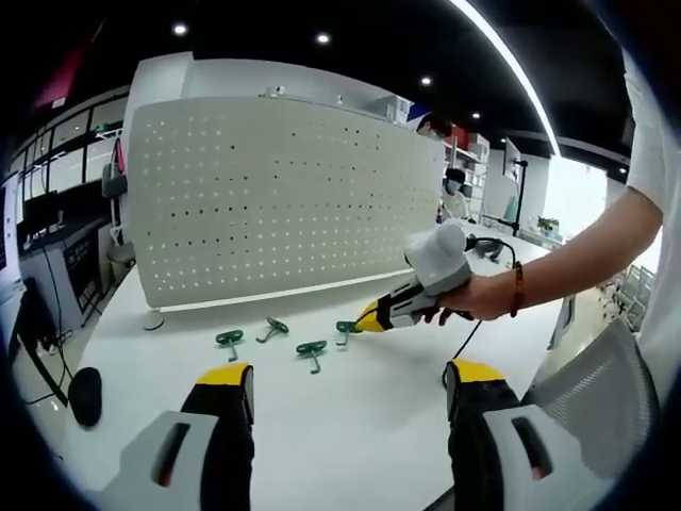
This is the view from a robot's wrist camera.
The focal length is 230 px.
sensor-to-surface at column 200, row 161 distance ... 27.6cm
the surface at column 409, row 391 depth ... 24.6cm
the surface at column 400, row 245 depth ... 56.6cm
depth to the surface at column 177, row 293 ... 32.4cm
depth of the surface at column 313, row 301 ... 43.3cm
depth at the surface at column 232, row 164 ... 30.6cm
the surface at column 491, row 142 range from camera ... 406.6cm
